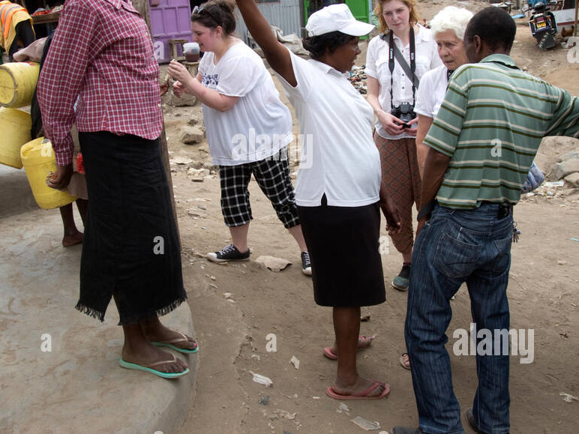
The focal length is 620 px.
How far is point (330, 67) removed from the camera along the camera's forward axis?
2.69m

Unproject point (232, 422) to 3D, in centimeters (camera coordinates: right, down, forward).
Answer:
(-25, 89, 276)

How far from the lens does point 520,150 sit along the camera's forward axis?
2394mm

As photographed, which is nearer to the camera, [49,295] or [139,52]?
[139,52]

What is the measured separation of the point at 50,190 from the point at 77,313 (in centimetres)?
78

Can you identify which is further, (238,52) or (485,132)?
(238,52)

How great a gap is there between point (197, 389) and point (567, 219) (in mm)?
4798

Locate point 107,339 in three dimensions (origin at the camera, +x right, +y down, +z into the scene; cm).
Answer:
(-86, 57, 295)

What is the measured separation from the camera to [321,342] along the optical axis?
11.7 feet

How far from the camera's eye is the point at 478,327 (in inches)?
104

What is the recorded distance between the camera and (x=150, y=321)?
2818 mm

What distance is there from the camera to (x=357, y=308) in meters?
2.85

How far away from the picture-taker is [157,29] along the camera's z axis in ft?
45.1

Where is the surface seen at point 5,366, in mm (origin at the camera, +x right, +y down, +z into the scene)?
(-1226, 642, 2695)

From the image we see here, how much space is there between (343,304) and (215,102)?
1.58 m

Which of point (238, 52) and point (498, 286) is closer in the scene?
point (498, 286)

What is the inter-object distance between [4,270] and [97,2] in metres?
1.97

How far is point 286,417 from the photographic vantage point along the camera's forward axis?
2870mm

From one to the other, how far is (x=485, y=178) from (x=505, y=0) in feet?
124

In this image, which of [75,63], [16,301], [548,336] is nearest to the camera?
[75,63]

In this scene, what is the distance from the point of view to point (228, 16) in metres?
3.78

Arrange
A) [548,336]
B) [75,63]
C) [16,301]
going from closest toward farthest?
[75,63], [16,301], [548,336]

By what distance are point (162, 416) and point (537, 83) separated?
1.95 meters
